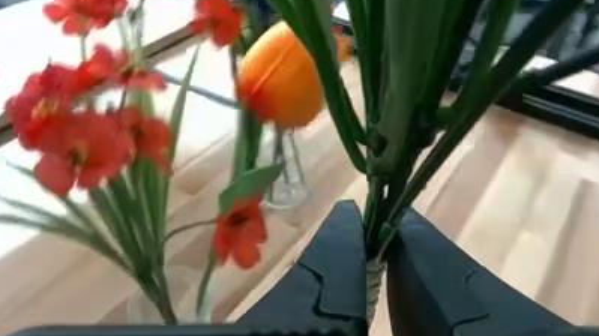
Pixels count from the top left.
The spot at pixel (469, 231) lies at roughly 51.2cm from the camera.
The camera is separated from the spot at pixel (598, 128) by 62.5cm.
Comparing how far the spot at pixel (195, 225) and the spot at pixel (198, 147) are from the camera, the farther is the spot at pixel (198, 147).
